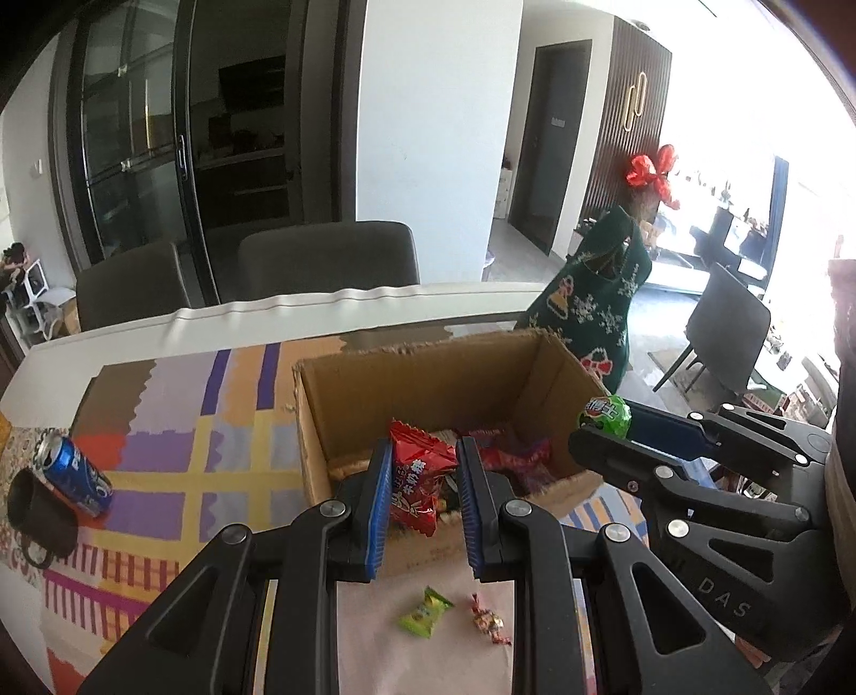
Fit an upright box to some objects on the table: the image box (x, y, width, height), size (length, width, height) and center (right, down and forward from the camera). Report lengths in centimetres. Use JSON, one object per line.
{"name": "red wrapped candy", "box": [471, 593, 40, 52], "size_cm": [6.0, 1.8, 1.7], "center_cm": [5.3, 24.0, 20.8]}

